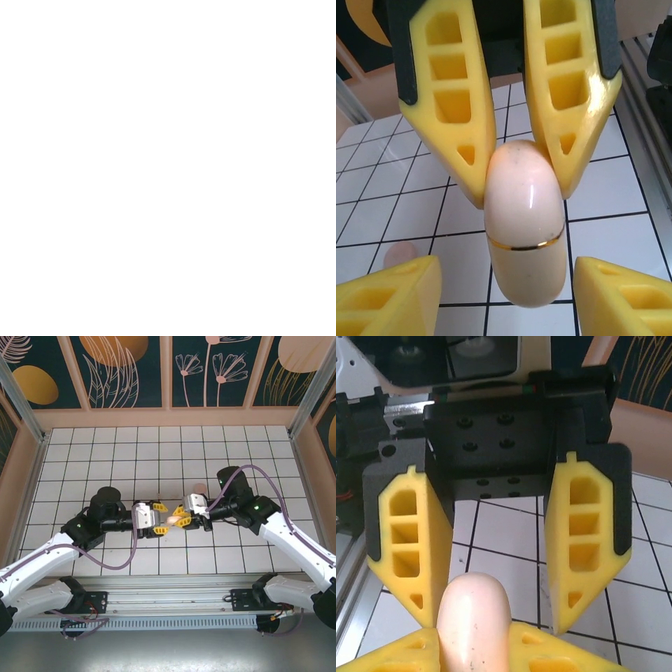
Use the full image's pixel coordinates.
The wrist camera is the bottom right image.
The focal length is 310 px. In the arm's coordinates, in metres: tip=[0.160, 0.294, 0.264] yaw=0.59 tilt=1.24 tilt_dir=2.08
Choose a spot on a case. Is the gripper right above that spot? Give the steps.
Case: pixel (472, 629)
Going straight down, the gripper lands at: (471, 644)
Offset right in the image ≈ -0.003 m
Offset up in the image ≈ -0.002 m
Image right, in the arm's axes = (cos(yaw), sin(yaw)) = (cos(0.59), sin(0.59)) = (0.831, 0.556)
Image up, in the arm's axes = (-sin(yaw), cos(yaw)) = (-0.556, 0.831)
Move = offset right · image right + offset up · image up = -0.003 · (0.831, 0.556) + (-0.002) · (-0.556, 0.831) = (-0.001, -0.003) m
Goal = tip + move = (0.160, 0.294) + (-0.001, -0.003) = (0.159, 0.291) m
Length of the move = √((-0.001)² + (-0.003)²) = 0.003 m
Lined up (within 0.02 m)? 0.003 < 0.02, so yes
